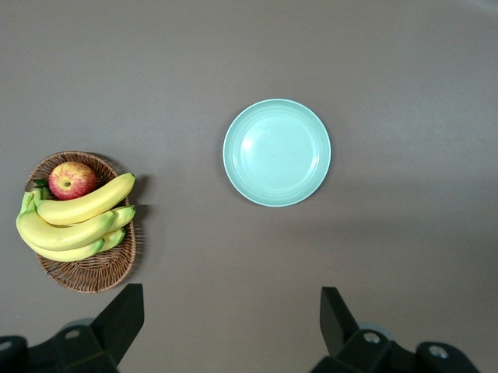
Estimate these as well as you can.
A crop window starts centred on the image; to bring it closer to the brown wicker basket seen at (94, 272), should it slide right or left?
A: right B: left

B

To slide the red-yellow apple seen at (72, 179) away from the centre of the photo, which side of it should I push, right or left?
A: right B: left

A

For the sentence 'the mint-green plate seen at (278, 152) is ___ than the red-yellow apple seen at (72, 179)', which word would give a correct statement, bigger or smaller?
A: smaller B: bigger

B

